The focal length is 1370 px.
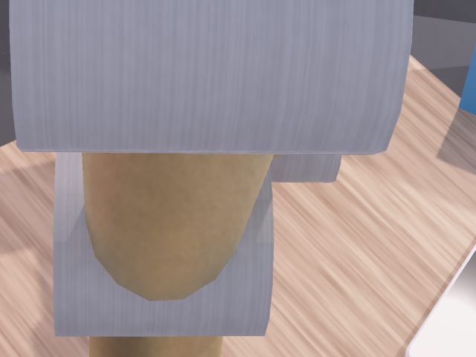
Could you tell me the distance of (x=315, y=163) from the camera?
0.61 metres

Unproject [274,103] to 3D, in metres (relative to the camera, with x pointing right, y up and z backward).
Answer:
(0.007, 0.015, -0.267)

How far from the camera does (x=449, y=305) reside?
2.382 ft

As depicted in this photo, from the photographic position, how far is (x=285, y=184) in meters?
0.79

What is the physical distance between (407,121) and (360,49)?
0.57 m

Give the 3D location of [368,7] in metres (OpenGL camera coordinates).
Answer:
(0.025, 0.032, -0.259)

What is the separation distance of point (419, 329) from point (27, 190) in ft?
0.76

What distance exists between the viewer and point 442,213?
780 millimetres

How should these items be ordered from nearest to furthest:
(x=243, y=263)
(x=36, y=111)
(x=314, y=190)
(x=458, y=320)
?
(x=36, y=111)
(x=243, y=263)
(x=458, y=320)
(x=314, y=190)

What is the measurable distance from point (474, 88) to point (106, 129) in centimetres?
57.5

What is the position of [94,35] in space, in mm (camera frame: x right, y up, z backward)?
(-27, 27, -256)

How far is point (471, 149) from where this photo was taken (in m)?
0.82

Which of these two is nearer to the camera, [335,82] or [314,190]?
[335,82]

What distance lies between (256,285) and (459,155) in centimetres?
36.1

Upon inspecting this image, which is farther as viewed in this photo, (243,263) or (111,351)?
(111,351)

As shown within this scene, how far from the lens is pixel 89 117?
268 mm

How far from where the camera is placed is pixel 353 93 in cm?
26.7

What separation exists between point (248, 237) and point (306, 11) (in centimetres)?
22.2

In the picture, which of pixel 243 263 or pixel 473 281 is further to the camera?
pixel 473 281

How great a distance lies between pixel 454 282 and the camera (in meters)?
0.74

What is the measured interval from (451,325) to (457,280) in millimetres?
31

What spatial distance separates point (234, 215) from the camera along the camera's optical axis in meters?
0.39

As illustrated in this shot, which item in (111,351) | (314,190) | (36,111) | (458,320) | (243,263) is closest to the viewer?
(36,111)
